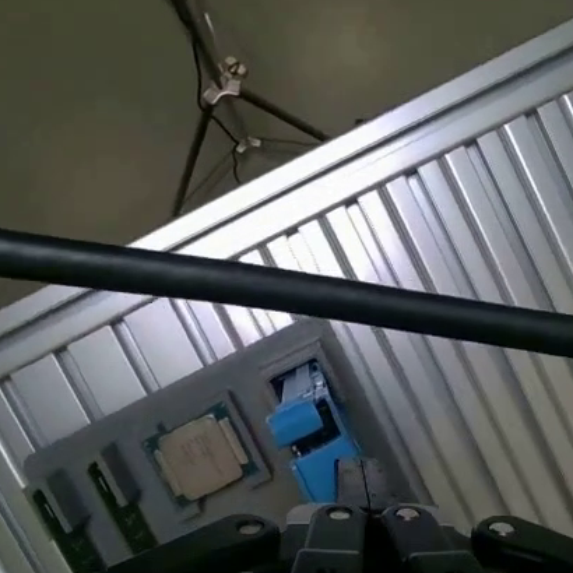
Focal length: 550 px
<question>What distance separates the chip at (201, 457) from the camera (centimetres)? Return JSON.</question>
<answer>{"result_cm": 31.5}</answer>
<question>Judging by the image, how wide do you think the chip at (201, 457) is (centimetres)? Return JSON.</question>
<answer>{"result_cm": 4.9}</answer>
